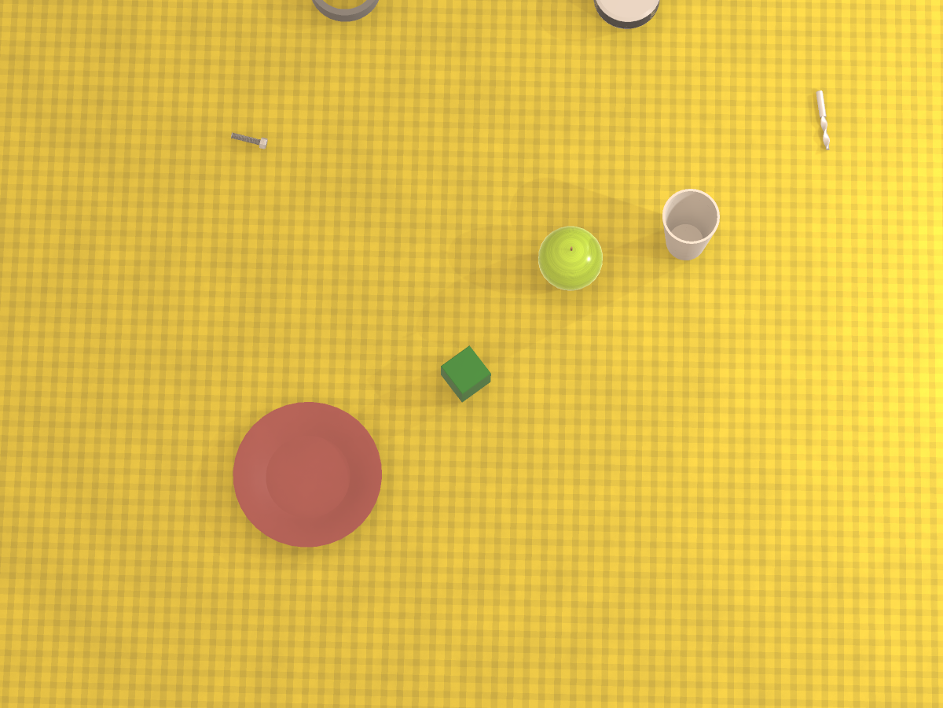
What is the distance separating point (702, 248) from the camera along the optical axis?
4.432 metres

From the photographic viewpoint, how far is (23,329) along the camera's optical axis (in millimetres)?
4458

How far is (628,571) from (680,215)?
453 mm

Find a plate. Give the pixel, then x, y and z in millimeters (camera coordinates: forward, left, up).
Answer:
(307, 474), at (4407, 203, -149)

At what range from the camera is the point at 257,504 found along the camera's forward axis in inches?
172.79

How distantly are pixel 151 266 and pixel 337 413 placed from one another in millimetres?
307

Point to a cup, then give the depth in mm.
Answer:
[689, 223], 4487 mm

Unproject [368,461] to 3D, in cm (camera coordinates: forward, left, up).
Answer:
(440.1, 12.7, -13.3)

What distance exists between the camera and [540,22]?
4.565m

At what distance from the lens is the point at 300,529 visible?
14.377ft

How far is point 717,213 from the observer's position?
4.387m

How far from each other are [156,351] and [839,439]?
0.858 m

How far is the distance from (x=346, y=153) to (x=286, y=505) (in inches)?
18.19

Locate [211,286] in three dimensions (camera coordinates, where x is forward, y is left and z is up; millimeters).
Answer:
(4473, 326, 84)

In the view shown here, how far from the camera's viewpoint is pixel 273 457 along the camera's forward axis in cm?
441.3

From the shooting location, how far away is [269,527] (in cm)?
437.8
